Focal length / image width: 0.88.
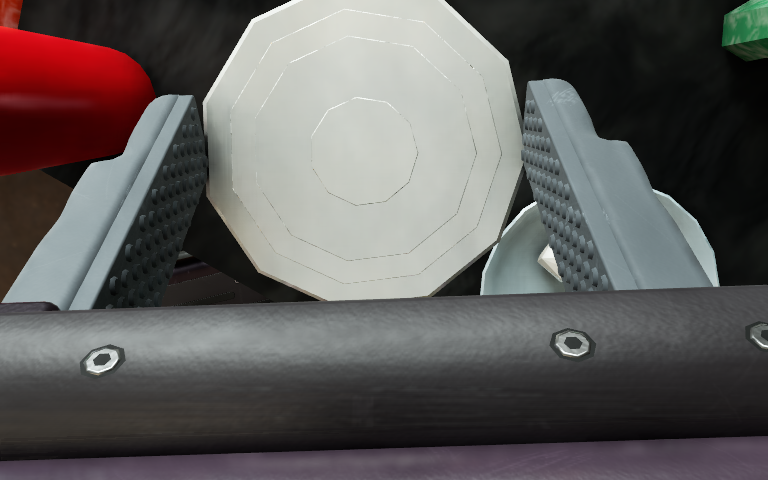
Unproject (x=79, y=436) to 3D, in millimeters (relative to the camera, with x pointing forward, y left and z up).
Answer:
(65, 29, -19)

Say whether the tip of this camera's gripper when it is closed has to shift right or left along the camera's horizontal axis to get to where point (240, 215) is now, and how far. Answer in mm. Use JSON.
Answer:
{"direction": "left", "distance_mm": 30}

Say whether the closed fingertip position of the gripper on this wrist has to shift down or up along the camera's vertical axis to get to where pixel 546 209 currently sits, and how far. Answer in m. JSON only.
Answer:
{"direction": "down", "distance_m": 0.021}

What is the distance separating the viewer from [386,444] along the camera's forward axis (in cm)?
6.5

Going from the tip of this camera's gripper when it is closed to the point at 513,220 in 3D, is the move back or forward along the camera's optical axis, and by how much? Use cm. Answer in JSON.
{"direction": "forward", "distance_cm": 20.2}

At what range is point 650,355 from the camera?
71mm

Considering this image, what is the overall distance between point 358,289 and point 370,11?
0.217 ft

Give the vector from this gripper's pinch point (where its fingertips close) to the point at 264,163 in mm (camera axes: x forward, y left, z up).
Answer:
(1, 24, -9)

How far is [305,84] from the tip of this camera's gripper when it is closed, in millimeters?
16

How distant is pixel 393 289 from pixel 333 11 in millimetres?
68

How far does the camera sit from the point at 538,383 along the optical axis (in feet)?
0.224

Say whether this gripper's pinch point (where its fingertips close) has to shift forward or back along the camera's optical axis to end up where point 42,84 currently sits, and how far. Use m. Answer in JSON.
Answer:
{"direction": "forward", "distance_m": 0.088}

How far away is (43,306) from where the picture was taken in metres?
0.094

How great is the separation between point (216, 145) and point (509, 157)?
70 millimetres

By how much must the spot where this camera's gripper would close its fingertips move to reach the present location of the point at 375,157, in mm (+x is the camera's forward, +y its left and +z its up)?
(0, -3, -8)

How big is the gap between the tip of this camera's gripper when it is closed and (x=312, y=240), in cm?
3.0

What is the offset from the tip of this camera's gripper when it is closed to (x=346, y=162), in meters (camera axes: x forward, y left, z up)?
(0.000, 0.004, -0.009)

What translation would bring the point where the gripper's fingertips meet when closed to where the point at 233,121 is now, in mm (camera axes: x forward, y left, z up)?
(-1, 31, 1)

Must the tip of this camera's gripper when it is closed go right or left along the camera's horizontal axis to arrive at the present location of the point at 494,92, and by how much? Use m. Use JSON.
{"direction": "right", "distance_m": 0.031}

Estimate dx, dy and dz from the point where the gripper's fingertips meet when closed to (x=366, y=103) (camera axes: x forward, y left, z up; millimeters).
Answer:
(-2, -1, 5)
